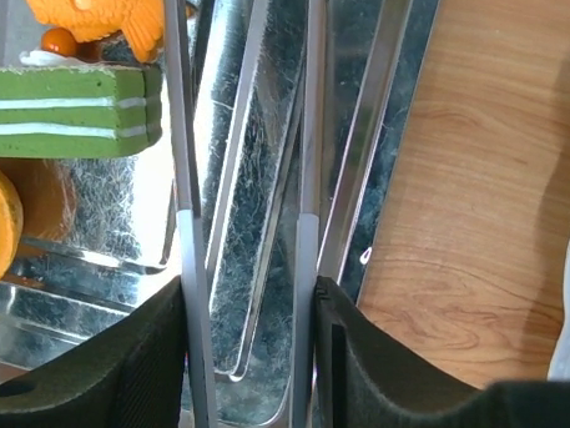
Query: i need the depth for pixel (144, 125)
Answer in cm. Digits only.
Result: 21.7
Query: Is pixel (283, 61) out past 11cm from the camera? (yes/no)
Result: Yes
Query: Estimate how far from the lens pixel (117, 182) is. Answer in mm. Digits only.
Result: 235
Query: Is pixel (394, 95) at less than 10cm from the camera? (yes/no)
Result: No
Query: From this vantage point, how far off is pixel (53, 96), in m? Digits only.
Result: 0.198
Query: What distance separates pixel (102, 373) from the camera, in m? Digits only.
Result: 0.079
